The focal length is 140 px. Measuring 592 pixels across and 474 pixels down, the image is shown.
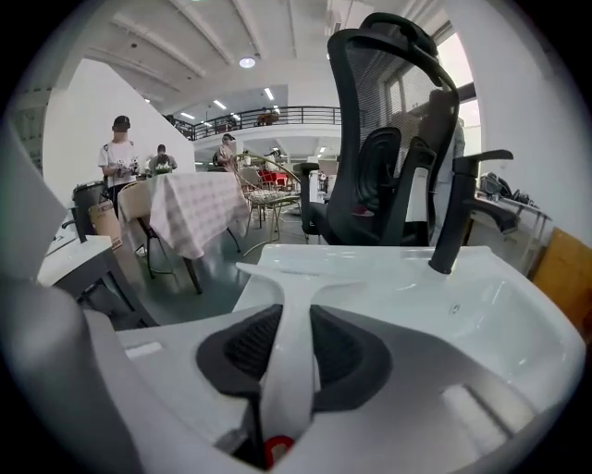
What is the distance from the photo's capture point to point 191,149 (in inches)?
134.53

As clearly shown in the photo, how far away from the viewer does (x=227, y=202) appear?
2.942 feet

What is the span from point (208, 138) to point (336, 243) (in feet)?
23.484

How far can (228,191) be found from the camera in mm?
891

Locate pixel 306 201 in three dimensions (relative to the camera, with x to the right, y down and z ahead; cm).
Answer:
(4.2, -15.2, 59.9)

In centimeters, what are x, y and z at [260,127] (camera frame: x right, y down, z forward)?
(-148.5, -440.9, 473.6)

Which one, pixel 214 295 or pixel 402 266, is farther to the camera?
pixel 214 295

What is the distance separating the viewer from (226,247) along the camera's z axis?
128.7 cm

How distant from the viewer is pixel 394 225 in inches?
14.29

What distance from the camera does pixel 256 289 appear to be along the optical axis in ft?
0.491

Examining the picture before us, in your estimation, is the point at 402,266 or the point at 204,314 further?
the point at 204,314

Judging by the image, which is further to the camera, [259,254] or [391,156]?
[259,254]

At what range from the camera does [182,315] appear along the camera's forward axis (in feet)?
1.853

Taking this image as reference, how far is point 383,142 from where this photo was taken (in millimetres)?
317

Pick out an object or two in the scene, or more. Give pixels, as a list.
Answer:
- sink [416,296]

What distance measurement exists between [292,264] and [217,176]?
0.879 metres

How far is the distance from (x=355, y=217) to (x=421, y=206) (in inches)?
8.73

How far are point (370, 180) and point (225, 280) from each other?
98.1 centimetres
